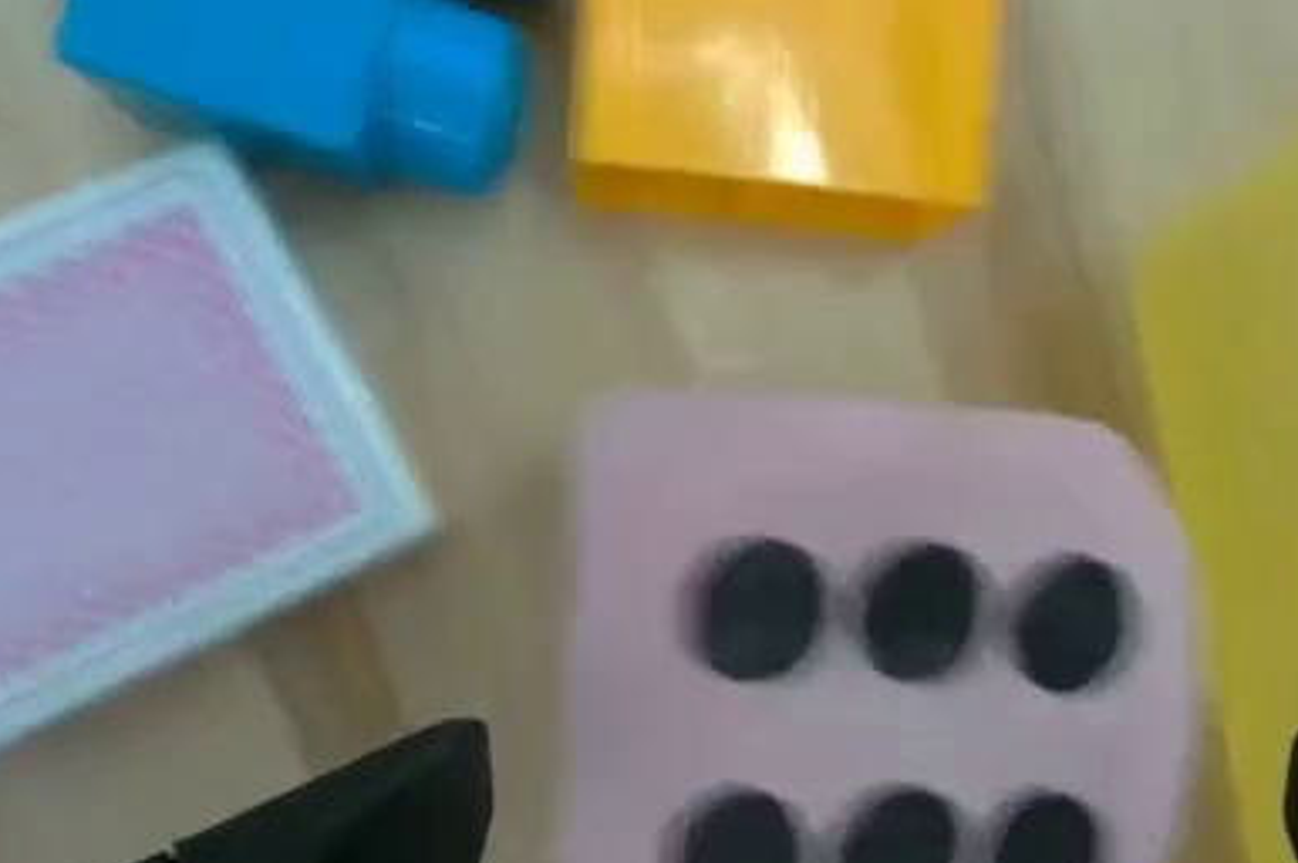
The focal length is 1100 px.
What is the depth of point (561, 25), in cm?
18.4
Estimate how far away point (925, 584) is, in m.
0.13
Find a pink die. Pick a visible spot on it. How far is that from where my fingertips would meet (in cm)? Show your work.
Where the fingertips would meet: pixel (898, 770), depth ≈ 10.9 cm
Pink die: pixel (885, 692), depth ≈ 12.9 cm
Ahead = object depth - fingertip depth = 12.9 - 10.9 = 2.0 cm
Right of the fingertips ≈ 0.0 cm
Down from the fingertips ≈ -0.6 cm
Distance = sqrt(ahead^2 + right^2 + down^2) = sqrt(2.0^2 + 0.0^2 + (-0.6)^2) = 2.1 cm
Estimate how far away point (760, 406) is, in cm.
13.1
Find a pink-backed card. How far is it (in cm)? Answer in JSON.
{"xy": [62, 456], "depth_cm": 16.0}
